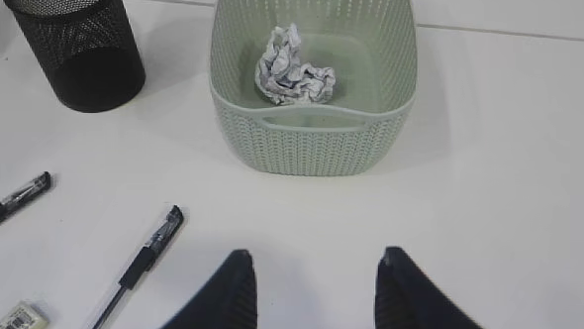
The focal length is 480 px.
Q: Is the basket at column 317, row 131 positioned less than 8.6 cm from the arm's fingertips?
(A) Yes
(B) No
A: B
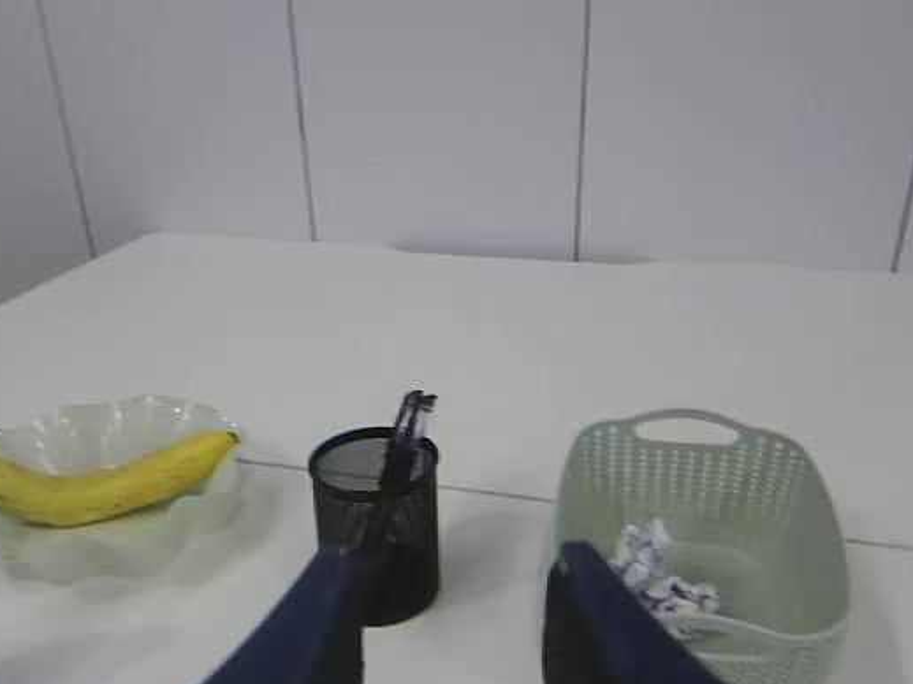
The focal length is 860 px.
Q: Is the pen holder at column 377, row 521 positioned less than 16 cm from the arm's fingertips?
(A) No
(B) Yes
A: A
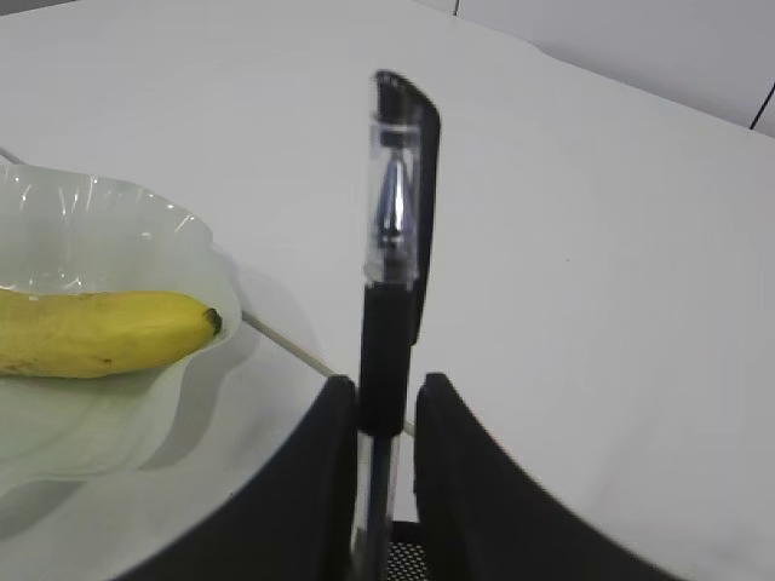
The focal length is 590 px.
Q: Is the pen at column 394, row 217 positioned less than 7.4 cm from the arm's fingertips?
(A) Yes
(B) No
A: A
